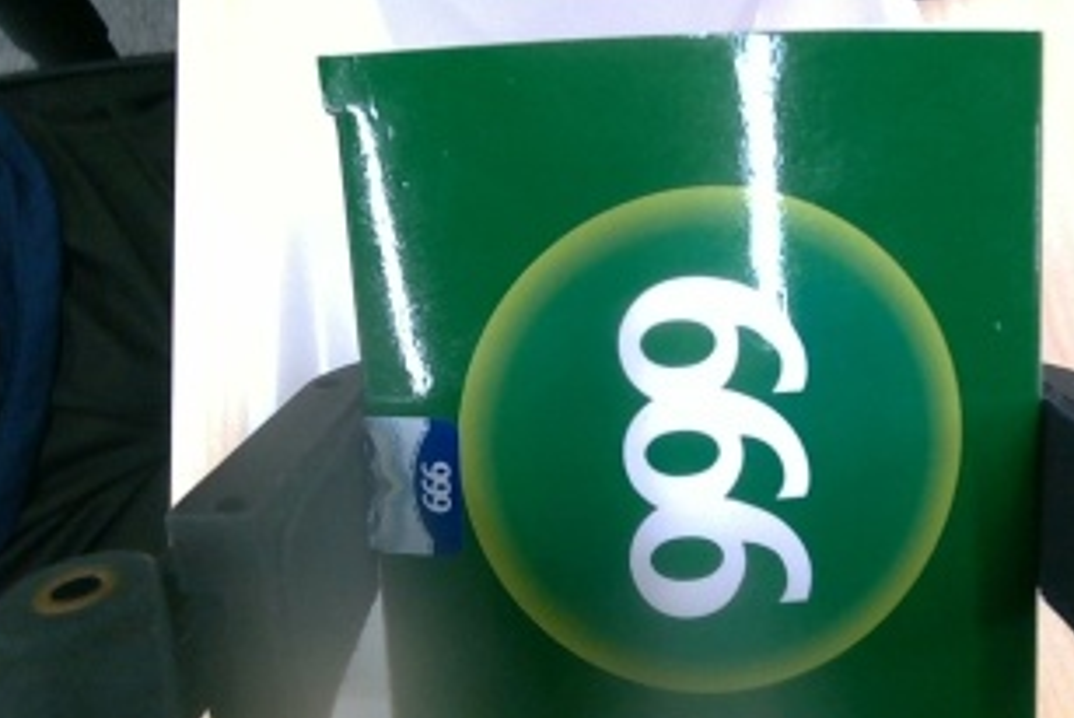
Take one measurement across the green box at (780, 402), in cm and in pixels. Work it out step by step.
Real size ≈ 7.3 cm
Edges: (369, 402), (1037, 402)
Size in pixels = 1037 - 369 = 668 px
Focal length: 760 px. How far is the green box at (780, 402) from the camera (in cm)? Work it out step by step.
Distance from the camera = focal length · real size / size in pixels = 760 · 7.3 / 668 = 8.3 cm
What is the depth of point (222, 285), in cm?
31.7
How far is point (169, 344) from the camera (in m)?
0.391
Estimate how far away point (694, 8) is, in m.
0.297
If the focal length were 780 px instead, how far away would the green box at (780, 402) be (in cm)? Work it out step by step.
Distance from the camera = focal length · real size / size in pixels = 780 · 7.3 / 668 = 8.5 cm
